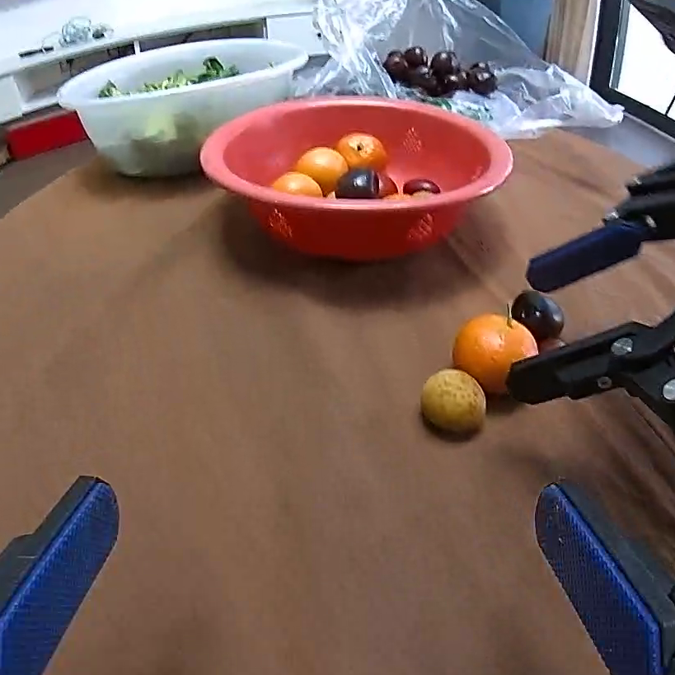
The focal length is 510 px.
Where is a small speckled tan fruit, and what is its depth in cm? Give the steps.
Position in the image: (453, 402)
Edges: (453, 368), (453, 433)
Apparent span = 433 - 368 = 65 px
Physical span: about 2.6 cm
Distance from the camera = focal length * physical span / apparent span = 510 * 2.6 / 65 = 20.4 cm
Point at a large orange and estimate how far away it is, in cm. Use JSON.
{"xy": [489, 343], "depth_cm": 20.6}
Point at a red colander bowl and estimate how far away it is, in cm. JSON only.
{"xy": [439, 146], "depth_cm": 35.3}
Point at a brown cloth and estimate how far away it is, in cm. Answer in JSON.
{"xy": [325, 659], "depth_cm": 14.0}
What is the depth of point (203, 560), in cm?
16.7
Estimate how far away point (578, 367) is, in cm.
15.3
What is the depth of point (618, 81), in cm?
221.5
